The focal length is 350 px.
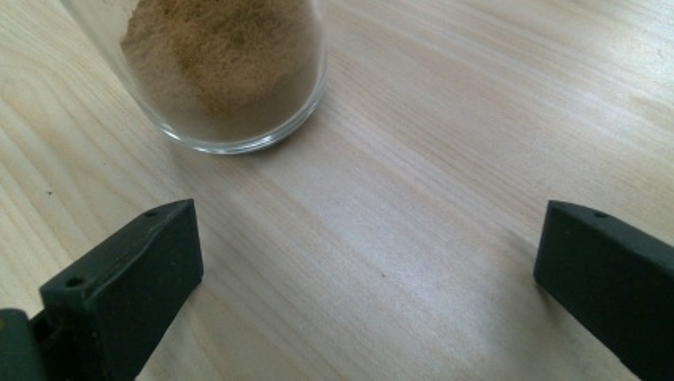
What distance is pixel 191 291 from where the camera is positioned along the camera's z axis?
72 millimetres

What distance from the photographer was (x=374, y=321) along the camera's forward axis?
0.075 metres

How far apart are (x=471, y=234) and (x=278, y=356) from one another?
0.052 meters

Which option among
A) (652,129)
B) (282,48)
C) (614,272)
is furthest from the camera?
(652,129)

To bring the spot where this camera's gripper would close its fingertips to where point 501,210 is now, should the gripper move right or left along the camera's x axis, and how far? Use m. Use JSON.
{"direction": "right", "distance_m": 0.033}

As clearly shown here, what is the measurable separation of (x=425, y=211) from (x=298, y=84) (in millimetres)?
44

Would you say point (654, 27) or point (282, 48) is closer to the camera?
point (282, 48)

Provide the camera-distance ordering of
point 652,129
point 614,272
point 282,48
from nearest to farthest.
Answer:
point 614,272 < point 282,48 < point 652,129

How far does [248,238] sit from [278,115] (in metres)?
0.031

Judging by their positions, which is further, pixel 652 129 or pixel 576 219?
pixel 652 129

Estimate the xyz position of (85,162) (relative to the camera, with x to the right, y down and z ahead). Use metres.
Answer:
(-0.069, -0.008, 0.094)

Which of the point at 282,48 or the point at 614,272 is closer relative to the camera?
the point at 614,272

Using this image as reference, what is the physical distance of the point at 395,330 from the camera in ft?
0.244

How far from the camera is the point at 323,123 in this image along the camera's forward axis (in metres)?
0.100

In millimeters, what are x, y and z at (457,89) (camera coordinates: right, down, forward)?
(37, -31, 106)

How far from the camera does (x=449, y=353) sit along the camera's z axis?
72 millimetres

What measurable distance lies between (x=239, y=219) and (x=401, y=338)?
4.7cm

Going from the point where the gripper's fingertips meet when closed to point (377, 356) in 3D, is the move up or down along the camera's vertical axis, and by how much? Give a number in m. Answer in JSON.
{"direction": "down", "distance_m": 0.028}

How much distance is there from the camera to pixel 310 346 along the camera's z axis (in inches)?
2.86

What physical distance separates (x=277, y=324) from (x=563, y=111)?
99mm

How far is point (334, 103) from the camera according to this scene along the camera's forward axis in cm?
10.3

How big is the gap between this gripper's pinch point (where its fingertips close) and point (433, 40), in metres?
0.062

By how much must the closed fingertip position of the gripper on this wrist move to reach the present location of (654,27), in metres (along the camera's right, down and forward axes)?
(0.099, -0.062, 0.004)

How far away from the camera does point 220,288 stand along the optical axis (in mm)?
78

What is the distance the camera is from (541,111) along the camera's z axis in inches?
4.00

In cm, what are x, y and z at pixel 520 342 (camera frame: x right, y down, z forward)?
(3.9, 3.2, 7.3)
